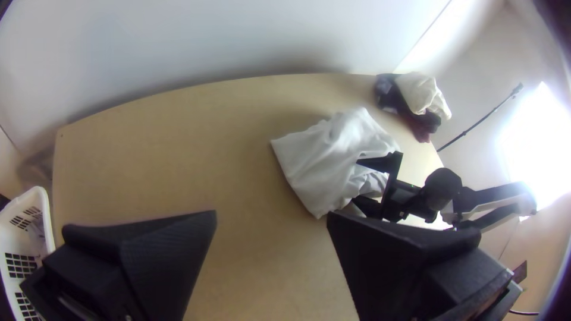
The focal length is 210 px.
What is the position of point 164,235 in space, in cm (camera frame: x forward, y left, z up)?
(6.1, 3.7, -2.4)

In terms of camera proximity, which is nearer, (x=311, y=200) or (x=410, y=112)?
(x=311, y=200)

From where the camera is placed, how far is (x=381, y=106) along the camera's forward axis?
2.004 ft

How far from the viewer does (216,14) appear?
15.78 inches

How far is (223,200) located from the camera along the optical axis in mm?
361

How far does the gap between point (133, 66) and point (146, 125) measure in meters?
0.208

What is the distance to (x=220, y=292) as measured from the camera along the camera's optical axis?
0.951 feet

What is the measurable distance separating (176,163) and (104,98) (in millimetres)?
377

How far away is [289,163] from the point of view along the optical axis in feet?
1.365

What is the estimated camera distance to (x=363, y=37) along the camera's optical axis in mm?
652

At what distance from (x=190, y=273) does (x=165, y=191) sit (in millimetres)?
303

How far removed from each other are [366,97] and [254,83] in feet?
1.289

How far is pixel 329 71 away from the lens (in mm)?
797

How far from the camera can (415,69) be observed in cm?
100.5

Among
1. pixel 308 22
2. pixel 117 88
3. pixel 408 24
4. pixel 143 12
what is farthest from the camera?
pixel 408 24

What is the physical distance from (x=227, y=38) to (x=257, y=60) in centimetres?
14.7

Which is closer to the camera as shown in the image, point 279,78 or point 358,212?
point 358,212

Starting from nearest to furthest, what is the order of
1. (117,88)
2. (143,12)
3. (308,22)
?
(143,12), (117,88), (308,22)

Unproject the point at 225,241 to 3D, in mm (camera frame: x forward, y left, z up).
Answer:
(331, 78, -133)

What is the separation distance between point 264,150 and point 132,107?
1.079 feet

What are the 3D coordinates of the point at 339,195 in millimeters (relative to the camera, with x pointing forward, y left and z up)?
(395, -138, -63)

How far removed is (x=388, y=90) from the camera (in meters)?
0.585

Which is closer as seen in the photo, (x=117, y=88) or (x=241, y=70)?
(x=117, y=88)
